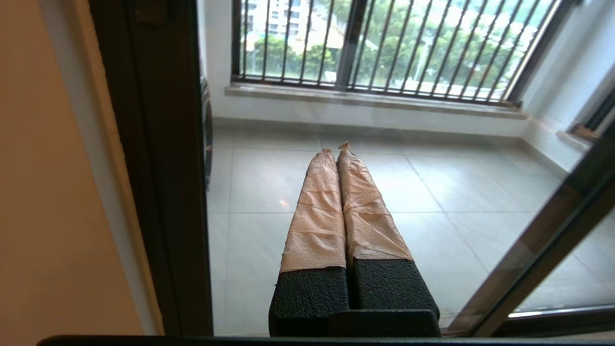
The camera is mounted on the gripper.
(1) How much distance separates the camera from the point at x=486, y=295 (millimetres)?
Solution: roughly 878mm
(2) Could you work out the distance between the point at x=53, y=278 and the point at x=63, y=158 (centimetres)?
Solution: roughly 12cm
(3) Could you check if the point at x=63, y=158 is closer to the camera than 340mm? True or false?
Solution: true
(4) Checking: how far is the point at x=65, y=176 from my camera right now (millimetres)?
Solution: roughly 224mm
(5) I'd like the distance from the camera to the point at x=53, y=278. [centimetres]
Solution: roughly 26cm
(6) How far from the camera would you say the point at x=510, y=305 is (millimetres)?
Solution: roughly 855mm
